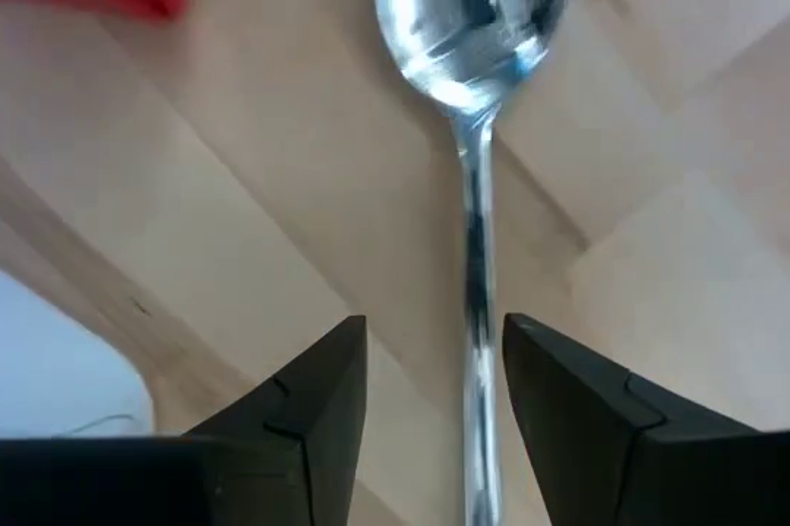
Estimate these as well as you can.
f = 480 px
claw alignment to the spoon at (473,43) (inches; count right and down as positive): [0.2, -2.5]
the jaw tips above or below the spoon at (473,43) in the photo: below
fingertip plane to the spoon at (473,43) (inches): 0.9
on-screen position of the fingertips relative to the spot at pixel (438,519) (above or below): above
